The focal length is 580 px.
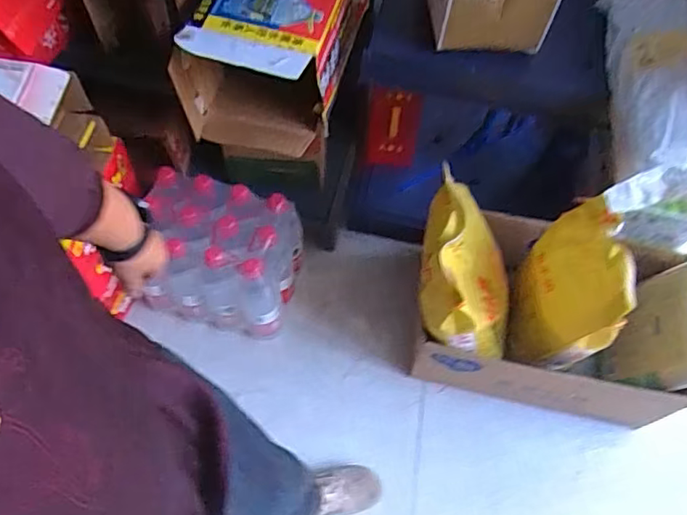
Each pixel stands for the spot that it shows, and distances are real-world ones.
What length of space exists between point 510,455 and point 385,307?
1.481ft

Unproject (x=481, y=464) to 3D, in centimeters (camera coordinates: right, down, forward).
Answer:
(30.9, 46.6, 128.4)

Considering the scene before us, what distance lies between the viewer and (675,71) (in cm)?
95.5

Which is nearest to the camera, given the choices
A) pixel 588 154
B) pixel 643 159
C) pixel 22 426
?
pixel 22 426

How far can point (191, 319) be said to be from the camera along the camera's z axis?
1407 mm

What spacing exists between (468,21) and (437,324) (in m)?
0.527

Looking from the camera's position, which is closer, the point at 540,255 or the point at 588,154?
the point at 540,255

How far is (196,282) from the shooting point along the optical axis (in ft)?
4.128

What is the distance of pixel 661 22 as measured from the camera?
1.041 meters

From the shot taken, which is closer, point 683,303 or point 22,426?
point 22,426

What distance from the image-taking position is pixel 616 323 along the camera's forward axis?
37.83 inches

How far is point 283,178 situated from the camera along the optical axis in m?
1.381

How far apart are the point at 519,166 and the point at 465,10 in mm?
759

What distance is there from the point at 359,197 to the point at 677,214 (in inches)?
29.34

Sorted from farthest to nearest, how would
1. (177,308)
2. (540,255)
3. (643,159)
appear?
(177,308) → (540,255) → (643,159)

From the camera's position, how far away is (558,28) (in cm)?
110.1

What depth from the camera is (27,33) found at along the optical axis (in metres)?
1.056

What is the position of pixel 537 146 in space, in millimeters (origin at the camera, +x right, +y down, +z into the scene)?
(541, -309, 1619)

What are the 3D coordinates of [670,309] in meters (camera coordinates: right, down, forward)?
(0.692, 0.110, 1.220)

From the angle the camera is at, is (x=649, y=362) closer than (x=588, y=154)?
Yes

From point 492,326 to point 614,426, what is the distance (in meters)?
0.488

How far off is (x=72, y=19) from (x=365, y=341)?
93.1cm

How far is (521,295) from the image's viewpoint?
48.73 inches
